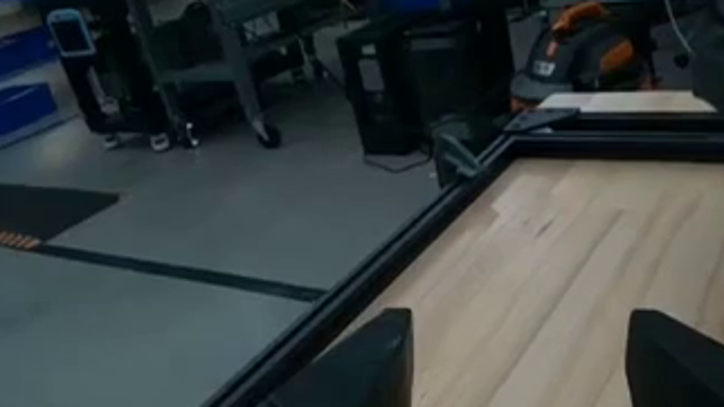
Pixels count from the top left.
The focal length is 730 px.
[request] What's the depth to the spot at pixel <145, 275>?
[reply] ~2.66 meters
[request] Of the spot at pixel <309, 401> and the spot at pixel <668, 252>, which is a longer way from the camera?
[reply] The spot at pixel <668, 252>
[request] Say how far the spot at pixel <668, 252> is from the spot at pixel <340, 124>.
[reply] ~3.30 meters
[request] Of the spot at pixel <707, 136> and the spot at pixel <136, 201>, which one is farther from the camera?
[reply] The spot at pixel <136, 201>
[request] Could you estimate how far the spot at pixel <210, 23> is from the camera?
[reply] ~3.75 meters
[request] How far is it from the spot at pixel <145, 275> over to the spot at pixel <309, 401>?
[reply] ~2.70 meters
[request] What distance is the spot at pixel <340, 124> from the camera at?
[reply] ~3.74 meters
